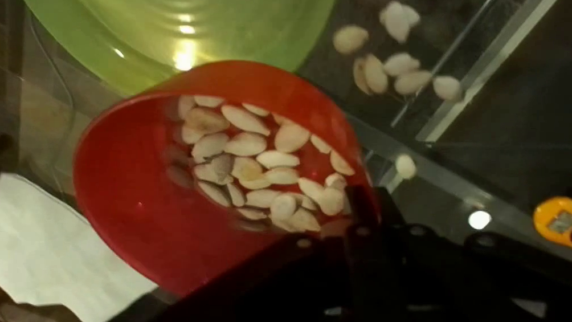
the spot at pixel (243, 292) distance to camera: 0.099 metres
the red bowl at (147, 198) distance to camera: 0.197 metres
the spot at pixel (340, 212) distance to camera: 0.193 metres
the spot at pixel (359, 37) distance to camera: 0.226 metres
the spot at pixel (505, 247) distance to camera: 0.116 metres
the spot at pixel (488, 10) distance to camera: 0.203 metres
